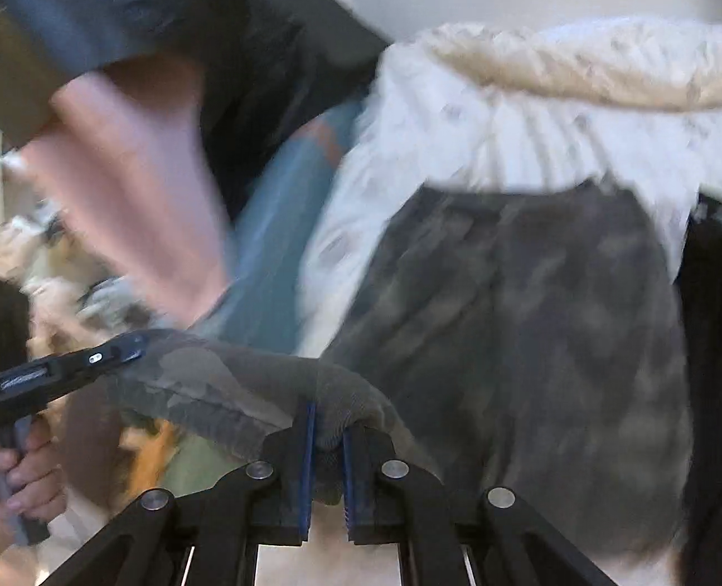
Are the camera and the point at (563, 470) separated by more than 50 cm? No.
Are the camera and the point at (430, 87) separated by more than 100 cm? No.
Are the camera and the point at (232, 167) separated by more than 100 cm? No.
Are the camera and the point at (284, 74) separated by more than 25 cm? Yes.
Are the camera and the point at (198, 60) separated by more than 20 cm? Yes.
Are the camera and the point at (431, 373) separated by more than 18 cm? Yes.
